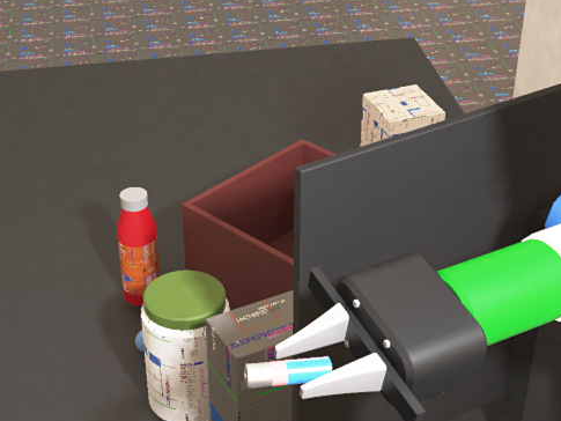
Given the bottle near (137, 244) and the battery near (286, 371), return the one closer to the camera. Answer in JSON. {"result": "battery"}
Which is further into the scene, pixel (34, 110) or pixel (504, 359)? Answer in JSON. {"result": "pixel (34, 110)"}
Is pixel (175, 248) more remote from the camera than pixel (146, 342)? Answer in JSON. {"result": true}
What distance is pixel (177, 286) from the camera at (cm)? Answer in JSON. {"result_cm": 103.4}
Report the depth value at the jar near (179, 344). Report lengths in cm. Answer in JSON. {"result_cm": 100.4}
In terms of distance to the camera, which is greater: pixel (506, 374) or pixel (305, 71)? Answer in JSON. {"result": "pixel (305, 71)"}
